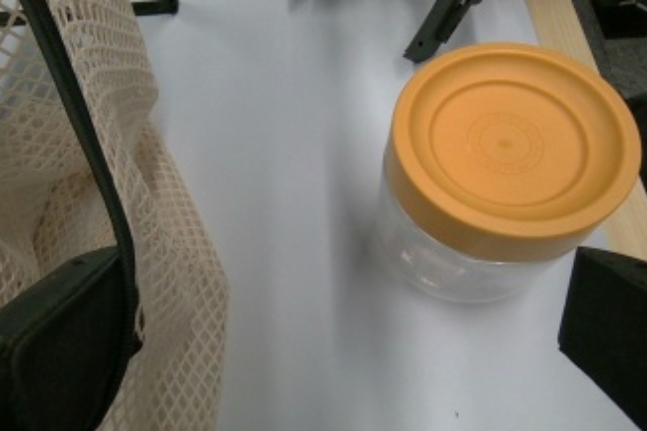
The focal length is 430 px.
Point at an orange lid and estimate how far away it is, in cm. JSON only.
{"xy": [515, 149], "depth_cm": 14.6}
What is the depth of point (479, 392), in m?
0.192
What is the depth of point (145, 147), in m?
0.247
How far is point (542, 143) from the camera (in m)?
0.146
